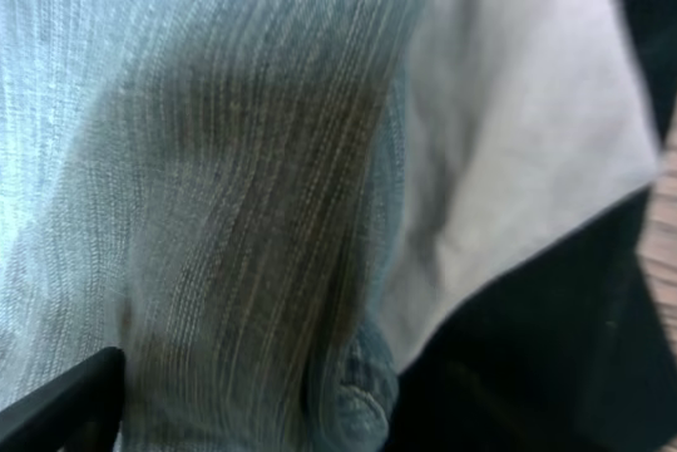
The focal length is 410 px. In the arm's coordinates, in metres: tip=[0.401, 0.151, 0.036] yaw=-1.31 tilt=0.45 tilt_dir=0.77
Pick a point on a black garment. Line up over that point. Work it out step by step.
Black garment: at (544, 374)
Going straight down, the gripper lands at: (282, 371)
Error right in the image ≈ 0.062 m
Error up in the image ≈ -0.001 m
Image right, in the arm's axes = (cos(yaw), sin(yaw)) = (cos(-1.31), sin(-1.31)) = (0.258, -0.966)
Image up, in the arm's axes = (-sin(yaw), cos(yaw)) = (0.966, 0.258)
Move = error right · image right + error up · image up = 0.062 · (0.258, -0.966) + (-0.001) · (0.966, 0.258) = (0.015, -0.060) m
Target = tip + move = (0.401, 0.151) + (0.015, -0.060) = (0.416, 0.091) m
Length of the move = √(0.015² + (-0.060)²) = 0.062 m
Lined up before the move (within 0.02 m)? 0.062 ≥ 0.02, so no
